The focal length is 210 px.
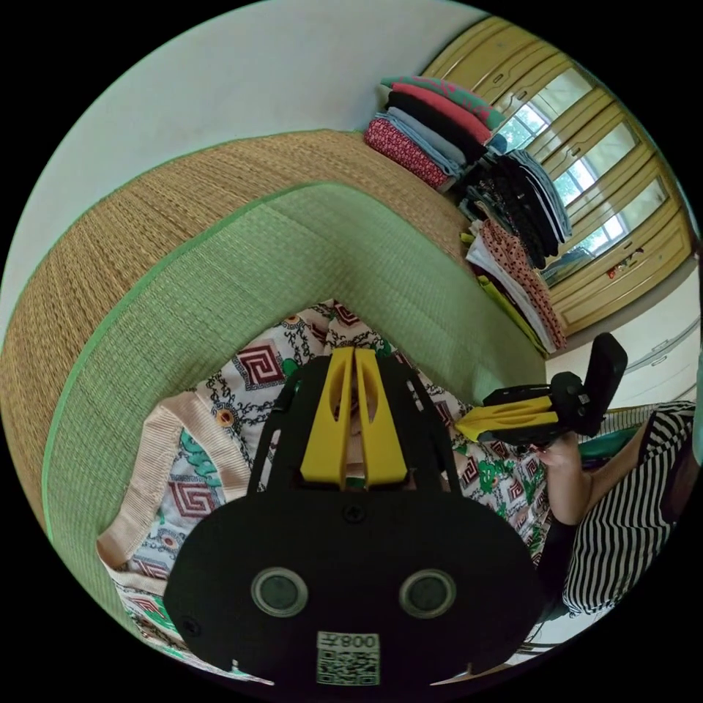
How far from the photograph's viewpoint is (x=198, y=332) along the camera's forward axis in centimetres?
18.2

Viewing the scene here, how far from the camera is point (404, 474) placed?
0.203ft

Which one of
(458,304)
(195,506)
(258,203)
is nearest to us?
(195,506)

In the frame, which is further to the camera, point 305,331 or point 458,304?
point 458,304

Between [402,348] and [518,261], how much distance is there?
1.530ft

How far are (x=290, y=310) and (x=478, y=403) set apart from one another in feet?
1.10

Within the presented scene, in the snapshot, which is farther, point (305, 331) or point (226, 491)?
point (305, 331)

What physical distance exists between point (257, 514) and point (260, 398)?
166 millimetres

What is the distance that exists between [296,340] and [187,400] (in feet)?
0.44

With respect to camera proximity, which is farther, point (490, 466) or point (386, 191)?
point (386, 191)

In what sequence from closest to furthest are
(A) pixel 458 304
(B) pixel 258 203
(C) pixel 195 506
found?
1. (C) pixel 195 506
2. (B) pixel 258 203
3. (A) pixel 458 304

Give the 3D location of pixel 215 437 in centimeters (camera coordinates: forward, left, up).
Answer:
(16.5, 13.6, -7.6)

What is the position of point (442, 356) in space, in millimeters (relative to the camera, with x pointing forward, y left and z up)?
(315, -142, 4)

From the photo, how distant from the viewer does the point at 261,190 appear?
0.912 feet

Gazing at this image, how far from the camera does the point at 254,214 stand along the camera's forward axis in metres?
0.25

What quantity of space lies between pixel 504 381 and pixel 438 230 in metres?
0.43

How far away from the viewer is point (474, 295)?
427 mm

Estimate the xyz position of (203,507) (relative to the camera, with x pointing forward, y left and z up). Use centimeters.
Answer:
(13.5, 14.8, -14.5)

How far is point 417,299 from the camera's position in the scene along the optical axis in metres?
0.33

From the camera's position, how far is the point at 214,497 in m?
0.14

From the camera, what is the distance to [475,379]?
336mm

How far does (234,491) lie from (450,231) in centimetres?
75.5

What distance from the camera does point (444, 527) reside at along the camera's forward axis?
41mm
